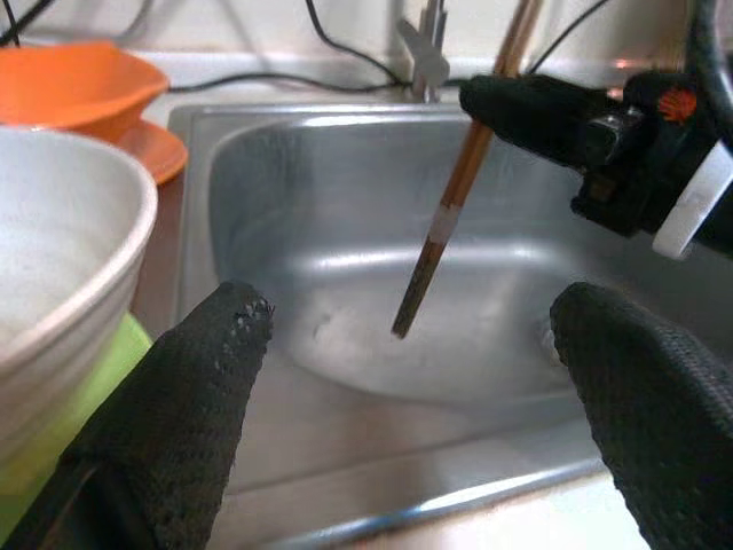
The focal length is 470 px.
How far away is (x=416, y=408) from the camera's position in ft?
0.532

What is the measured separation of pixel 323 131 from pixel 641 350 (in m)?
0.422

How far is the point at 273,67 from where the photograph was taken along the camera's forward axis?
50.6 centimetres

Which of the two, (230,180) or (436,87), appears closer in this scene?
(230,180)

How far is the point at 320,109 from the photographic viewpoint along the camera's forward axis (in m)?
0.461

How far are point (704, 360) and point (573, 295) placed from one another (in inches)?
1.18

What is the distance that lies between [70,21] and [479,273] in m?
0.502

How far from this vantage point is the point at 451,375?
1.455 ft

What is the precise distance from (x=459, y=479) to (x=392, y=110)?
41.7 cm

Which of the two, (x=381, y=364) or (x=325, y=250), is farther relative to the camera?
(x=325, y=250)

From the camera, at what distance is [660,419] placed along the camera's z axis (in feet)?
0.219

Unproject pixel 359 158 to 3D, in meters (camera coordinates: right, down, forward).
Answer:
(-0.010, -0.122, 0.483)

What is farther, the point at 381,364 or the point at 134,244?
the point at 381,364

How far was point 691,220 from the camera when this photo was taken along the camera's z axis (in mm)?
158

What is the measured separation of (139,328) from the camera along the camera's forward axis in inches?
6.78

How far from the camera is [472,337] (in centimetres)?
48.9

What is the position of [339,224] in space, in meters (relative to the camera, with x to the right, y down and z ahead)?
(-0.033, -0.057, 0.514)

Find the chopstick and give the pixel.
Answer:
[458,189]
